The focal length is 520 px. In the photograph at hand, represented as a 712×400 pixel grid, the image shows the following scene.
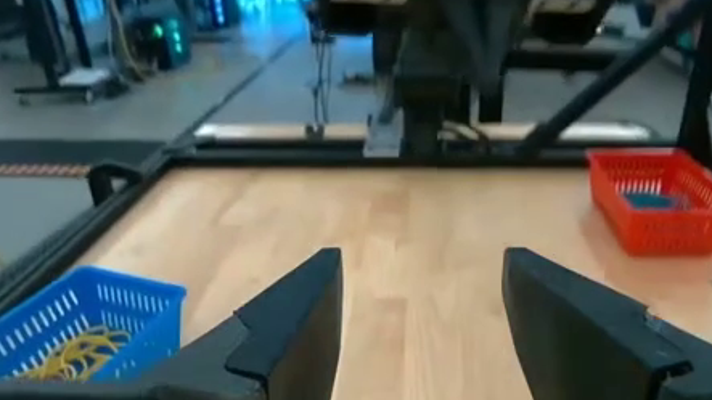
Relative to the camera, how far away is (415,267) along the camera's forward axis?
0.513 meters

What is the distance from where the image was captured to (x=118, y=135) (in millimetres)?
3385

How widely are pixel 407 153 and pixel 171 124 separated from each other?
122.76 inches

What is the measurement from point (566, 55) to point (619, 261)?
0.710 meters

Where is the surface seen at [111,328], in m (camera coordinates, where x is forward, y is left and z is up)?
(0.444, 0.204, -0.107)

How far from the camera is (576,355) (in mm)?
75

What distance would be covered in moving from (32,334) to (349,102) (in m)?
3.250

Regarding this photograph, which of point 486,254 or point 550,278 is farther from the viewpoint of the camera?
point 486,254

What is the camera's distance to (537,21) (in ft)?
1.100

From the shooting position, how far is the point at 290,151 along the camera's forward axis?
760mm

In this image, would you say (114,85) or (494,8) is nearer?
(494,8)

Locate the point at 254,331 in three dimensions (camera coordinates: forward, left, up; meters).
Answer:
(0.070, 0.013, -0.017)

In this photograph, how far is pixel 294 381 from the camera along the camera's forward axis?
6.9 cm

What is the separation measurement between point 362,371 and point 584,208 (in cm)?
35.2

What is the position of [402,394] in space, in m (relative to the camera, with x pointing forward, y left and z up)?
(0.375, -0.034, -0.140)

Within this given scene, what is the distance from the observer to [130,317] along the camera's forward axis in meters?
0.433

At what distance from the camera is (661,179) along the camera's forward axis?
603 mm

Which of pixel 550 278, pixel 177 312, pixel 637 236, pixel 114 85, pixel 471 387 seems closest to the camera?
pixel 550 278

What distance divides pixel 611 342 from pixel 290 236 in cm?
52.4

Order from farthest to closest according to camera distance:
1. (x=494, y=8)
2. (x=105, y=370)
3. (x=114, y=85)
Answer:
(x=114, y=85) > (x=105, y=370) > (x=494, y=8)

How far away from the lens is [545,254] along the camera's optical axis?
519 mm

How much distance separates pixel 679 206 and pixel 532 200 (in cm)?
16.0

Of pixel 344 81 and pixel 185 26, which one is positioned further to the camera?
pixel 185 26
